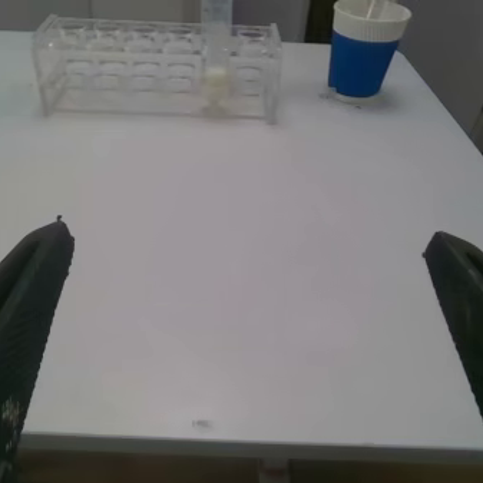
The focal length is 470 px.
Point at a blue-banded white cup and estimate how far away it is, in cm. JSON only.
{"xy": [371, 20], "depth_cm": 45.0}
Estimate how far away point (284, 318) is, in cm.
29.3
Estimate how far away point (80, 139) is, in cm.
44.1
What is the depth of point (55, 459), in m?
0.26
